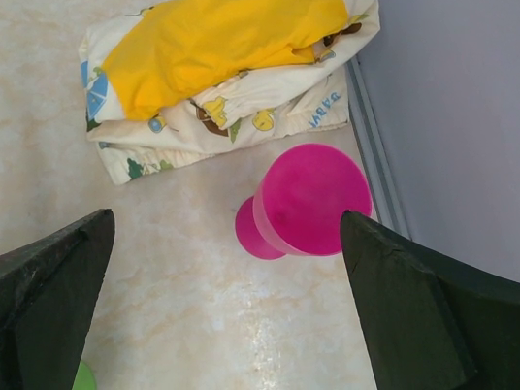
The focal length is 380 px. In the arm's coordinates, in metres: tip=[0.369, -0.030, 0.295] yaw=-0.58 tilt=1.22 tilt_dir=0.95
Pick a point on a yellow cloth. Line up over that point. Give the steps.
Yellow cloth: pixel (194, 41)
Spot straight below the gripper: (197, 265)
Offset right in the image ≈ -0.015 m
Offset up in the image ≈ 0.242 m
Image right, in the arm's axes = (cos(yaw), sin(yaw)) = (cos(-0.58), sin(-0.58)) = (0.836, -0.548)
Image up, in the arm's axes = (-sin(yaw), cos(yaw)) = (0.548, 0.836)
Move = offset right * image right + offset up * image up = -0.015 * (0.836, -0.548) + 0.242 * (0.548, 0.836) = (0.120, 0.211) m
Target = tip + move = (0.369, -0.030) + (0.120, 0.211) = (0.489, 0.181) m
Length of the move = sqrt(0.120^2 + 0.211^2) = 0.243 m
Lined up already (within 0.02 m)? 0.243 >= 0.02, so no
